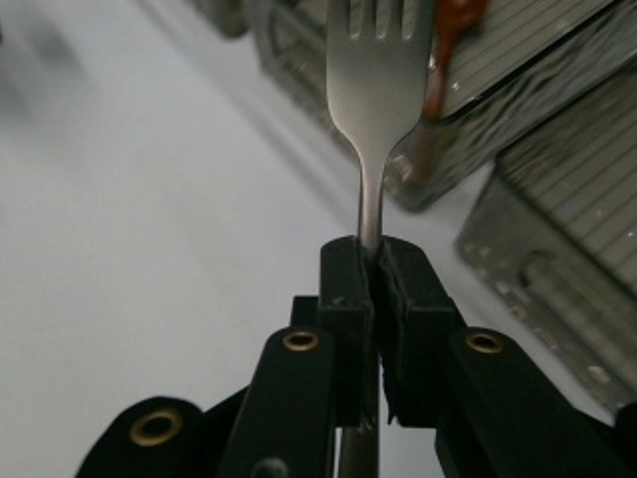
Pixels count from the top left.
Input: What's the distance to the fork at column 375, row 90 from the camera position? Round it.
Output: 9 centimetres
Input: Tell me the distance from the viewpoint to point column 409, row 403. Round it.
Output: 7 centimetres
Input: What distance separates point column 150, row 134 from the camera? Round it.
Output: 27 centimetres
